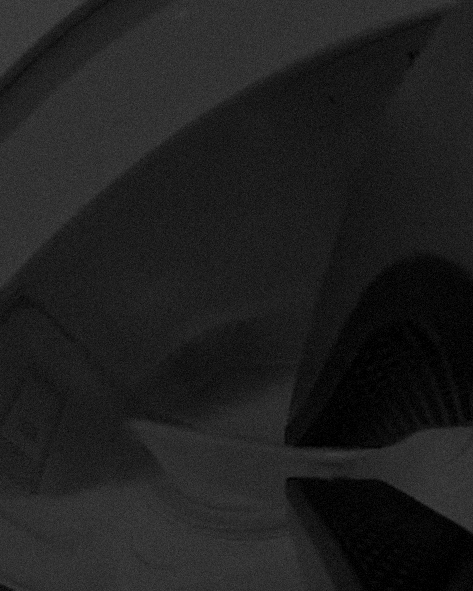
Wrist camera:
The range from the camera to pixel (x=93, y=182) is 7 cm.
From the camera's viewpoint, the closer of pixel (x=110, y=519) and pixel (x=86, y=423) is pixel (x=110, y=519).
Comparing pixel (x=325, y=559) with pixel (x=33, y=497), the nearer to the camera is pixel (x=325, y=559).
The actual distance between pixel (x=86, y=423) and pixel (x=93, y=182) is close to 29 cm.
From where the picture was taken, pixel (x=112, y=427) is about 31 cm away.
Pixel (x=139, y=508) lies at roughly 21 cm from the camera.
